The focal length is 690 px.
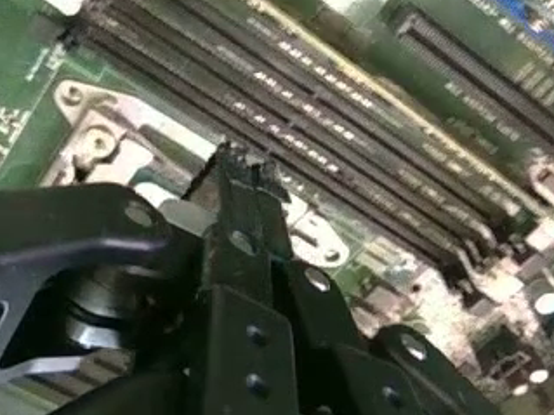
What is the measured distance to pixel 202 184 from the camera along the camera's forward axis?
0.150 m

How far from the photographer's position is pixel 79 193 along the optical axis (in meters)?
0.105

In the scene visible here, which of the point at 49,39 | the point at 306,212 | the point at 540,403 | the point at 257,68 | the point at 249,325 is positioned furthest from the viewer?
the point at 540,403

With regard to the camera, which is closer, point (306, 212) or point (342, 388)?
point (342, 388)

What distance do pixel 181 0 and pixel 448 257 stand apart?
0.113 meters

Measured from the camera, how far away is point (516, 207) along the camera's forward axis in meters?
0.215

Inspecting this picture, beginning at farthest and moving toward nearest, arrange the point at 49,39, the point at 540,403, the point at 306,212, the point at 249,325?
the point at 540,403 → the point at 306,212 → the point at 49,39 → the point at 249,325

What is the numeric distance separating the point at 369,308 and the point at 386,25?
9.3 cm

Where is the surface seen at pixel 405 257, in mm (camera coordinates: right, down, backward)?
(40, 16, -226)

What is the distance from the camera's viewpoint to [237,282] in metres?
0.108

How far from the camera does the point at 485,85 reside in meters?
0.185

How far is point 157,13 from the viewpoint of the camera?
174mm

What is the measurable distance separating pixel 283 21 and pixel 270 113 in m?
0.025

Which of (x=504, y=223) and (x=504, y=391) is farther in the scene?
(x=504, y=391)

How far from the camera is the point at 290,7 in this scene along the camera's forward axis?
179 mm

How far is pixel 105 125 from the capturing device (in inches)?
7.35

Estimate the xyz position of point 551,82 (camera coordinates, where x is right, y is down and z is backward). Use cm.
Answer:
(7.3, -3.3, -19.7)

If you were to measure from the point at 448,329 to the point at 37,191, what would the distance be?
6.98 inches

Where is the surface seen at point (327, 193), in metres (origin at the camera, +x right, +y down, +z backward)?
(0.014, -0.004, -0.208)

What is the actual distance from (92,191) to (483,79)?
11.6cm

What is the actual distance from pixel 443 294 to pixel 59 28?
0.484ft

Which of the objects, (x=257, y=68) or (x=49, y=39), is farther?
(x=257, y=68)

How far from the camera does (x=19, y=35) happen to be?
6.95 inches
